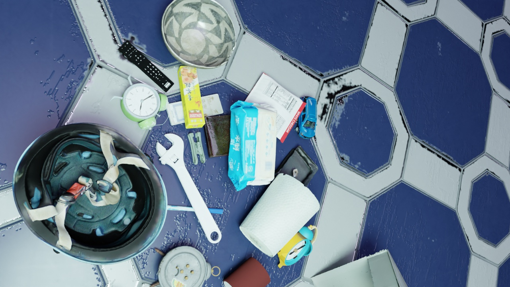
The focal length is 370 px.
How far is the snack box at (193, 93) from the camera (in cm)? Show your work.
Opposite edges: (185, 65), (195, 128)
True span ≈ 14.8 cm
Apparent span = sqrt((195 - 185)^2 + (128 - 65)^2) = 64 px
Depth = focal length * true span / apparent span = 370 * 14.8 / 64 = 85.6 cm
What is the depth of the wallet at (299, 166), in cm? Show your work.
Opposite edges: (300, 146), (281, 173)
True span ≈ 8.8 cm
Apparent span = sqrt((300 - 281)^2 + (173 - 146)^2) = 33 px
Depth = focal length * true span / apparent span = 370 * 8.8 / 33 = 98.7 cm
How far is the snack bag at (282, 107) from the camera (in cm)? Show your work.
Opposite edges: (250, 91), (295, 123)
True span ≈ 14.4 cm
Apparent span = sqrt((295 - 250)^2 + (123 - 91)^2) = 55 px
Depth = focal length * true span / apparent span = 370 * 14.4 / 55 = 96.9 cm
